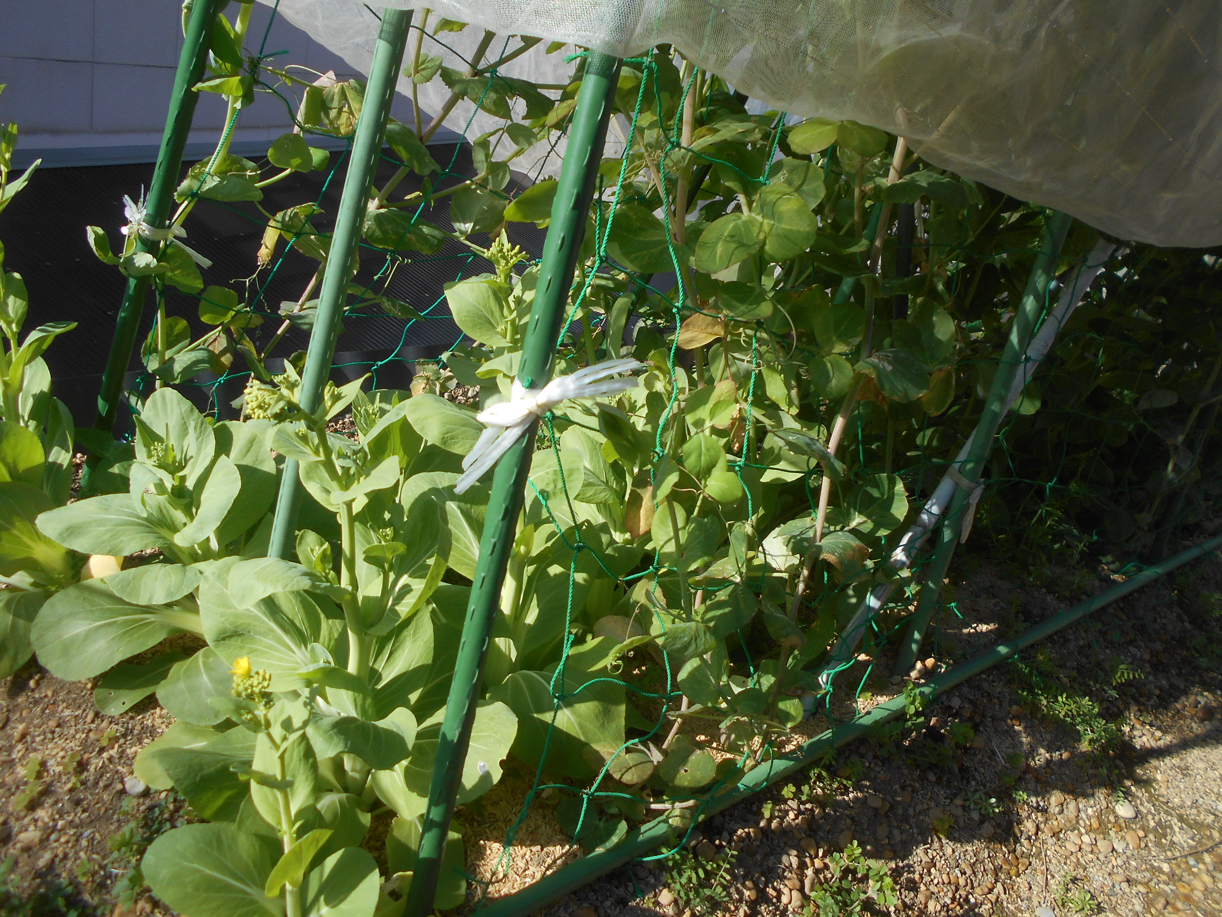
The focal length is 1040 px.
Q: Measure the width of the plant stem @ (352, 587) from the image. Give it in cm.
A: 1.0 centimeters.
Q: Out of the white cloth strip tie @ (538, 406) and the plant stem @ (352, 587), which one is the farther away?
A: The plant stem.
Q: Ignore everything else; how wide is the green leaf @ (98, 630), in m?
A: 0.060 meters.
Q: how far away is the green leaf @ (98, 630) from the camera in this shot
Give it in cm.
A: 67.8 centimeters.
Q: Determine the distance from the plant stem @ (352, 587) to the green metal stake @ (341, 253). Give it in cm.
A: 19.9 centimeters.
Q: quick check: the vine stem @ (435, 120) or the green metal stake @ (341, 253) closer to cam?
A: The green metal stake.
